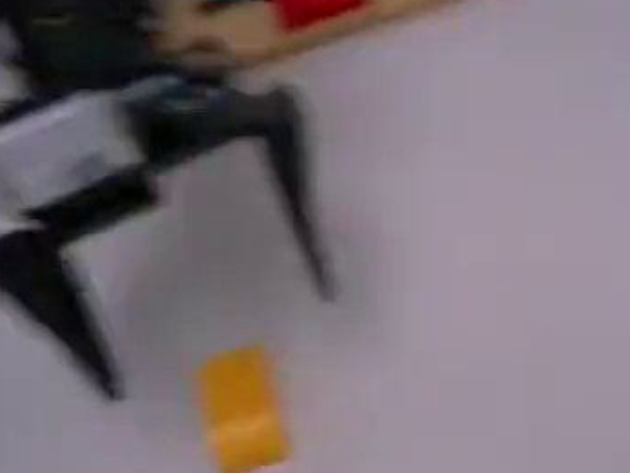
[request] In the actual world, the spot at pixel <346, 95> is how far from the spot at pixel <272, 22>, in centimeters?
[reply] 9.5
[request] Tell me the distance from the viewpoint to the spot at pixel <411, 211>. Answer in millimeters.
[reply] 401
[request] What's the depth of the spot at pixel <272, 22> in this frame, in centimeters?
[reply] 52.2
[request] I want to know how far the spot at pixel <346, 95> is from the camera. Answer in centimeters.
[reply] 46.8
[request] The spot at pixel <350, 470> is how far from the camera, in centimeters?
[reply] 32.0
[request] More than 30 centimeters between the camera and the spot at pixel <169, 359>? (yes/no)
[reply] Yes.
